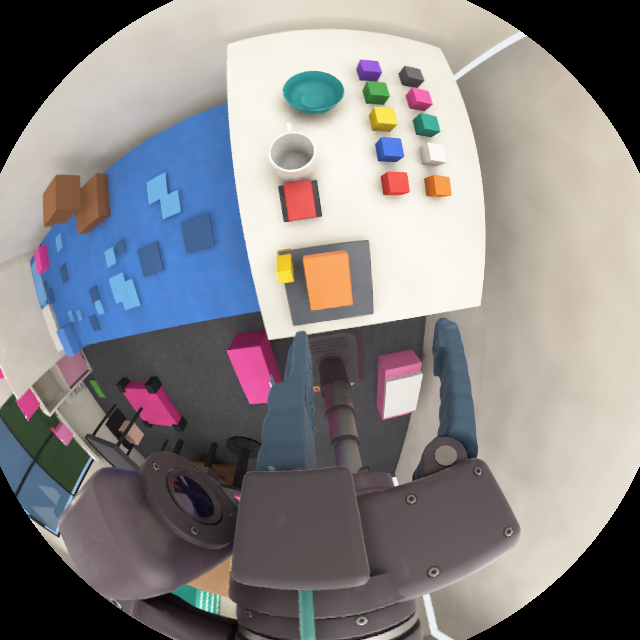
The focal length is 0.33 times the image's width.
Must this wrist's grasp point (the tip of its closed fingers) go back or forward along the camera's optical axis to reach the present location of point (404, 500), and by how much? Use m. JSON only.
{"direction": "back", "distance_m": 0.154}

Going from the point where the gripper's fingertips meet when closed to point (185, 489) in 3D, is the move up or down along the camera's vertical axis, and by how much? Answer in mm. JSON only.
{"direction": "down", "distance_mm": 32}

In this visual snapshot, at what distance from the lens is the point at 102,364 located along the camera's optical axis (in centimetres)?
144.1

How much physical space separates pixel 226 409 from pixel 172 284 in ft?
4.581

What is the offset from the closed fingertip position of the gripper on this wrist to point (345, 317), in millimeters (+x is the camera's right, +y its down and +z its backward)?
(68, -31, -280)

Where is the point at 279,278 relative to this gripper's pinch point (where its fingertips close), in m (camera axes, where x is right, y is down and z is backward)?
(-0.068, -0.105, -0.194)

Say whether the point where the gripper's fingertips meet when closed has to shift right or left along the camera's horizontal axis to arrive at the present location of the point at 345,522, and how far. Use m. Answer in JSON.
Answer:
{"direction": "right", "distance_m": 0.016}

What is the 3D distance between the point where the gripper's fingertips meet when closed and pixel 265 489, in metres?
0.160

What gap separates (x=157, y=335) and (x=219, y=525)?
1.822 metres

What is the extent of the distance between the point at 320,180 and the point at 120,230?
35.65 inches

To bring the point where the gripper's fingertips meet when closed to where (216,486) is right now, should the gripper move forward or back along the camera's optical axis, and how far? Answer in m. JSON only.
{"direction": "back", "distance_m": 0.140}

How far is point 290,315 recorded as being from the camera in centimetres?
49.1

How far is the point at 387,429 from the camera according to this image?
6.347 feet

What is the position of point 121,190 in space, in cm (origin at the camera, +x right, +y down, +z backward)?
(-86.0, -56.1, -50.1)

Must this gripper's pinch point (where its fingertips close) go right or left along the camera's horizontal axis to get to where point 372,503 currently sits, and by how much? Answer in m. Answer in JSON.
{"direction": "right", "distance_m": 0.027}

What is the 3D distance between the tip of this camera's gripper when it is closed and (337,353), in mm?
1074

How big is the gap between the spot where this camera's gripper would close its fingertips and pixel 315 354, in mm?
1063

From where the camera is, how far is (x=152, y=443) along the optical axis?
201.9 centimetres

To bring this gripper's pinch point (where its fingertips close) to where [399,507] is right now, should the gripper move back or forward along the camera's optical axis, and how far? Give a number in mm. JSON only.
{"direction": "back", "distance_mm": 156}

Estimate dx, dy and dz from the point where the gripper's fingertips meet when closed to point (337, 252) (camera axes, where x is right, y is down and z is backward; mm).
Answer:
(42, -148, -170)
